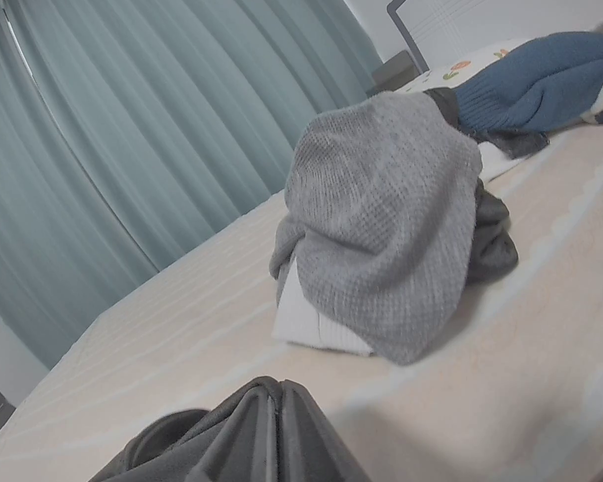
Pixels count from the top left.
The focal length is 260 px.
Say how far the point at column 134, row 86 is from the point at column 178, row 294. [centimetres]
120.9 centimetres

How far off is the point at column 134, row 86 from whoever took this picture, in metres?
1.033 metres

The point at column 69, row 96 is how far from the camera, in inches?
37.7 inches

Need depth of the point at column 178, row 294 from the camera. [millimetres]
500 millimetres

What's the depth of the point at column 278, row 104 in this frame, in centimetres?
121.4 centimetres

